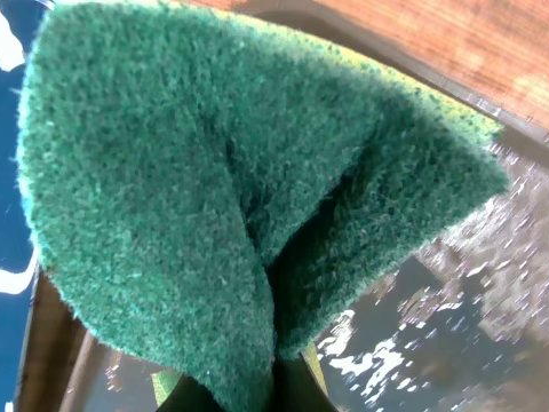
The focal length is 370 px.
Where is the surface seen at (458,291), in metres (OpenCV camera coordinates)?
(0.115, 0.054, 0.240)

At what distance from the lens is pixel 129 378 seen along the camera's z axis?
201 millimetres

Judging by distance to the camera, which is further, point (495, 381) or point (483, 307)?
point (495, 381)

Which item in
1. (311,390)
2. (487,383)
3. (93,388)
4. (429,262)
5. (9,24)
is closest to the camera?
(311,390)

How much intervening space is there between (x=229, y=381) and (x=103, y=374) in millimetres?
166

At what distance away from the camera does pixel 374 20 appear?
16.9cm

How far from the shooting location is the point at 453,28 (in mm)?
181

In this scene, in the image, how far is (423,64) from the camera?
0.596 feet

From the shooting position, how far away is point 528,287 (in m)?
0.26

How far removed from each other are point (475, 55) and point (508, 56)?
0.02m

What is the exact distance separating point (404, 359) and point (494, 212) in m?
0.11

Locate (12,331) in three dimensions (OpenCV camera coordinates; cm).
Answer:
(-12.7, 6.1, 17.1)

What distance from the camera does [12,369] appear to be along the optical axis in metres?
0.18

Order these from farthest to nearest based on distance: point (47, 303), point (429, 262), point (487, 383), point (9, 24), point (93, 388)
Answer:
point (487, 383), point (429, 262), point (93, 388), point (47, 303), point (9, 24)

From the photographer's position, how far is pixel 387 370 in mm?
249

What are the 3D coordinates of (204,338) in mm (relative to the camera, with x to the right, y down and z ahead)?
(-13, 24, 66)

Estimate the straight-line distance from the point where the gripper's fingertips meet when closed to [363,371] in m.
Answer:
0.18

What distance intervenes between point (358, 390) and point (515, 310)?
0.394 ft

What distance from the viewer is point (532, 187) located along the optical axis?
8.89 inches

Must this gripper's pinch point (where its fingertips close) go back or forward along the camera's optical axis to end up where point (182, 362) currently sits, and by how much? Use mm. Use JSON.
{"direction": "back", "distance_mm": 28}

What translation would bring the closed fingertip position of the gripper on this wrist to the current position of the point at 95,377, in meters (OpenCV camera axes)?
(-0.090, 0.059, 0.099)

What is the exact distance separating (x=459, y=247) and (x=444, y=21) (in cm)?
12.6

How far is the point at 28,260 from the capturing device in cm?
16.2

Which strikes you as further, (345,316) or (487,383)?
(487,383)

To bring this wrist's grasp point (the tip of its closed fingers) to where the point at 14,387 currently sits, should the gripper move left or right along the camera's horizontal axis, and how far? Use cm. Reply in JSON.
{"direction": "left", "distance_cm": 12.7}

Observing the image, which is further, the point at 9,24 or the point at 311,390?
the point at 9,24

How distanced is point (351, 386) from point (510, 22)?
0.741 ft
